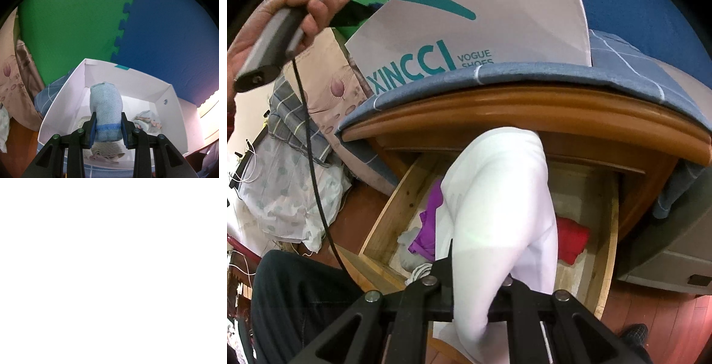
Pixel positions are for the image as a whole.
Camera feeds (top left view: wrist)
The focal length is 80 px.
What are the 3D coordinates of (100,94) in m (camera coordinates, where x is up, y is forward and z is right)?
(-0.002, 0.122, -0.013)

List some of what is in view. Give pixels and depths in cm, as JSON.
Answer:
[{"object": "white box", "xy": [54, 109], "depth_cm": 12.1}, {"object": "blue roll", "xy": [106, 106], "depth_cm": 11.0}]

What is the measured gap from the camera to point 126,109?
0.890 feet

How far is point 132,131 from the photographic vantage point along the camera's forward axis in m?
0.077

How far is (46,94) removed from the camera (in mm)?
345

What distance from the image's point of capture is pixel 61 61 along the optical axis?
36.9cm

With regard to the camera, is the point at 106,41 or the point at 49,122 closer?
the point at 49,122

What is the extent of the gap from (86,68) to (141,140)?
0.766 ft

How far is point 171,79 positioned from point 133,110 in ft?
1.035

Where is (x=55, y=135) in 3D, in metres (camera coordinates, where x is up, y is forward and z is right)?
(-0.043, 0.064, -0.054)

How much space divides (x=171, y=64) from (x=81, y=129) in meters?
0.448

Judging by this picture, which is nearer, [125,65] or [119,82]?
[119,82]

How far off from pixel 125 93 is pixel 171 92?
165 mm

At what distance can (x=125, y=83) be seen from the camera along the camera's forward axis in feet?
0.870

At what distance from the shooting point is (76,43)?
0.307 metres

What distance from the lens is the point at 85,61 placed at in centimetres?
22.4

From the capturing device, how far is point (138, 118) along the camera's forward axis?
0.225 m
